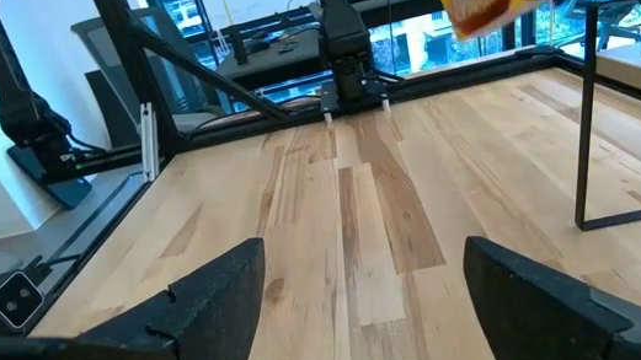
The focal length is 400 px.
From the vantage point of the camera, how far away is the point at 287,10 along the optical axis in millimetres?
3351

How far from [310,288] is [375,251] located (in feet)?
0.233

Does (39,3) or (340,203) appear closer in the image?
(340,203)

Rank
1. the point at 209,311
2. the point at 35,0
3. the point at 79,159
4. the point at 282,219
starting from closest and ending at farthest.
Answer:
the point at 209,311
the point at 282,219
the point at 79,159
the point at 35,0

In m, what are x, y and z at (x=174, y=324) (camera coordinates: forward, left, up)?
(0.062, 0.023, -0.023)

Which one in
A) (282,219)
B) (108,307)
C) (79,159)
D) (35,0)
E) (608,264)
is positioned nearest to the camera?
(608,264)

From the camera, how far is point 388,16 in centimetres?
107.0

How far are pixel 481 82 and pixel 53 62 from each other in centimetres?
318.4

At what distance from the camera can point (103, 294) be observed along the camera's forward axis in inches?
16.69

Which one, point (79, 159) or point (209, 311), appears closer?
point (209, 311)

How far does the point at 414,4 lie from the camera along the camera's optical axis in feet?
3.491

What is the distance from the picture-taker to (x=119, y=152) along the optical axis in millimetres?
819

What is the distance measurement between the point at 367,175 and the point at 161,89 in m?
0.483

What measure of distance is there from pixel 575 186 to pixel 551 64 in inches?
16.62

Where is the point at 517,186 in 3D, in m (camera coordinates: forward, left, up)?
(0.412, -0.207, -0.007)

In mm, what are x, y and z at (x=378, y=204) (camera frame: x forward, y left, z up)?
(448, -65, -28)

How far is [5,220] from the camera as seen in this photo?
2.558 meters

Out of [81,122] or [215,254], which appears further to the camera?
[81,122]

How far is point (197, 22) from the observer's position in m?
3.484

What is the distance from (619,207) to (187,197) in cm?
52.5

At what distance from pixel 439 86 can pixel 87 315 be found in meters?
0.643

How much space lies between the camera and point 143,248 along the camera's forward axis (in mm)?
489

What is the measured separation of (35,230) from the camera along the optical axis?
2.614 metres
